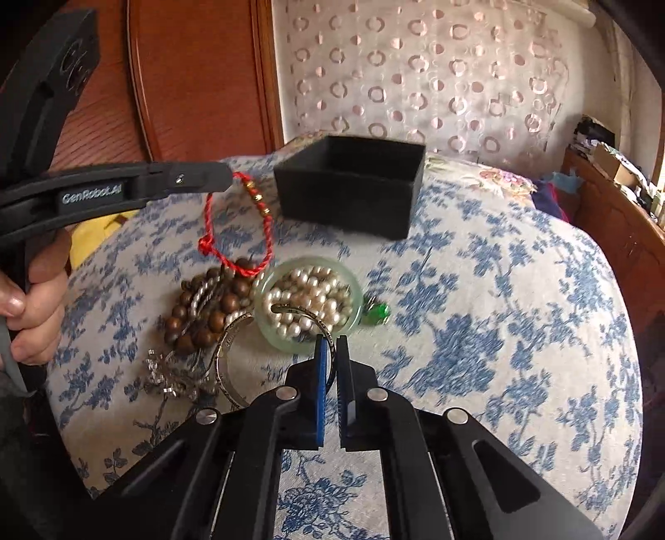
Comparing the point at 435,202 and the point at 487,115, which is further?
the point at 487,115

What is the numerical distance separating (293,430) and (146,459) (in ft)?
0.152

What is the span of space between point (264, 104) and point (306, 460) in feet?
4.903

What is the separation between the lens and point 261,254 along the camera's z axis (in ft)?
0.719

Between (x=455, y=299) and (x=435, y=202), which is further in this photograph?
(x=435, y=202)

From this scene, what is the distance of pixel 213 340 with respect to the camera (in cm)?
14.5

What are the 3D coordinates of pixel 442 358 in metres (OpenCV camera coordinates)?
(0.068, 0.048, 0.142)

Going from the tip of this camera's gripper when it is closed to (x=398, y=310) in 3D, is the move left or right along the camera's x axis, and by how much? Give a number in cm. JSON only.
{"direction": "right", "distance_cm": 4.5}

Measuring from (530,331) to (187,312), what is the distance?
0.838 ft

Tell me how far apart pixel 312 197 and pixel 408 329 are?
0.142 meters

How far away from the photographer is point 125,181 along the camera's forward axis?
72 millimetres

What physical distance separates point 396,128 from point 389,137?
0.103 meters

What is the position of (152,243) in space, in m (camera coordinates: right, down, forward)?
(-0.216, -0.045, 0.252)

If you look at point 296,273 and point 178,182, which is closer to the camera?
point 178,182

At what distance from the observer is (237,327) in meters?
0.157

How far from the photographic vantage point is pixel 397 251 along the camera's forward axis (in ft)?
0.696

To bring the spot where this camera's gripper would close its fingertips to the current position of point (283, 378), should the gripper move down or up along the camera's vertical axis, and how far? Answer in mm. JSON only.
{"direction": "down", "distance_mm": 21}

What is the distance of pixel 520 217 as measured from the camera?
9.74 inches

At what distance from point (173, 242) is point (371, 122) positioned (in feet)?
6.792

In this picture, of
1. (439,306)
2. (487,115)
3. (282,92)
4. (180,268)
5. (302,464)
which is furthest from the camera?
(282,92)

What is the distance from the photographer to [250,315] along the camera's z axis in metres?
0.162

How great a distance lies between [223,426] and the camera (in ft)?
0.220

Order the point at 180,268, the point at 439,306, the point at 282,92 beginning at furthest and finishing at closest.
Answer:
the point at 282,92 > the point at 180,268 > the point at 439,306

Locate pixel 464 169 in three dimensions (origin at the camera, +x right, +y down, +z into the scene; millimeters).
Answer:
(660, -552, 1062)

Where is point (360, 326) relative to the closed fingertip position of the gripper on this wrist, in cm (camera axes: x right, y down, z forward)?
(1.8, -0.7, 3.5)

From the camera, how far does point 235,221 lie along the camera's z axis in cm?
26.4

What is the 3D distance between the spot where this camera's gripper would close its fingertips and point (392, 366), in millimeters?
40
